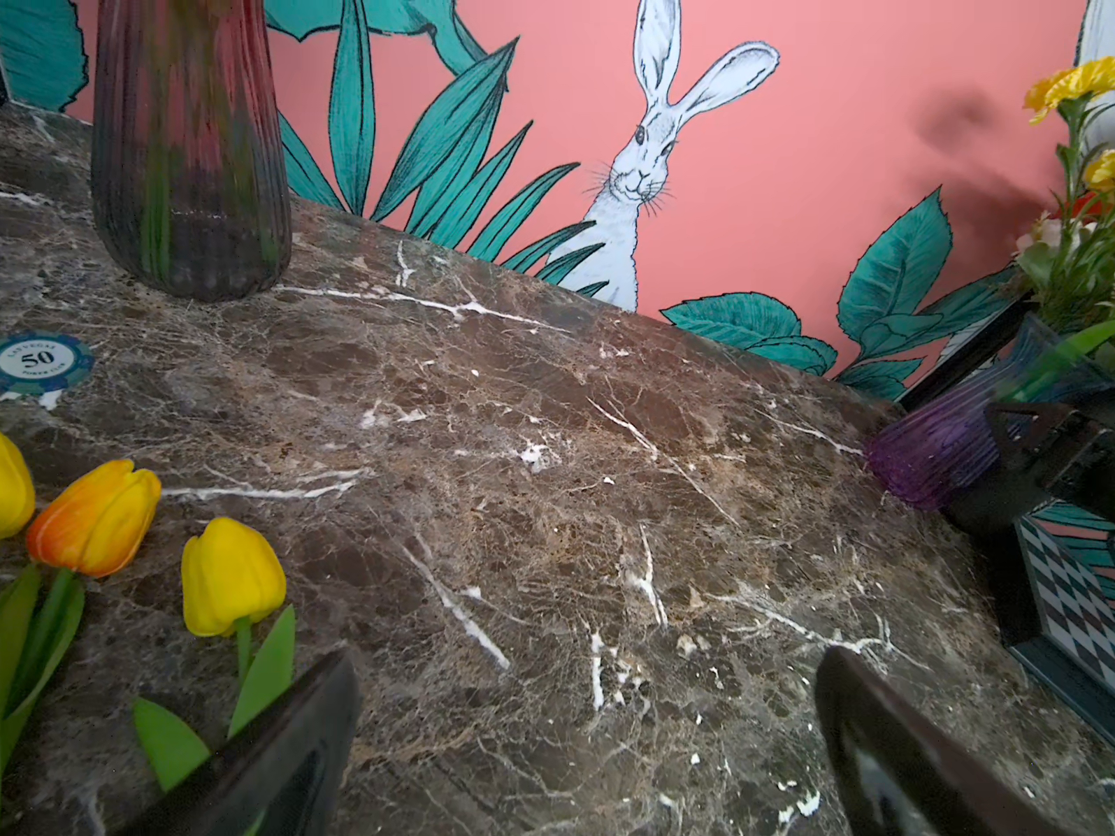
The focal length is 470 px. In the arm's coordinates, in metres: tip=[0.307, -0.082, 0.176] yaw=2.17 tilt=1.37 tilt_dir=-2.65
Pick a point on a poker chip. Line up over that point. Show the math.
Poker chip: pixel (36, 358)
Where the gripper would land: below the image
Offset right in the image ≈ -0.237 m
Offset up in the image ≈ 0.160 m
Image right, in the arm's axes = (cos(yaw), sin(yaw)) = (cos(2.17), sin(2.17)) = (-0.564, 0.826)
Image up, in the arm's axes = (-sin(yaw), cos(yaw)) = (-0.826, -0.564)
Move = offset right · image right + offset up · image up = -0.237 · (-0.564, 0.826) + 0.160 · (-0.826, -0.564) = (0.002, -0.286) m
Goal = tip + move = (0.307, -0.082) + (0.002, -0.286) = (0.309, -0.368) m
Distance to move = √(0.002² + (-0.286)²) = 0.286 m
Lined up before moving (within 0.02 m)? 0.286 ≥ 0.02, so no
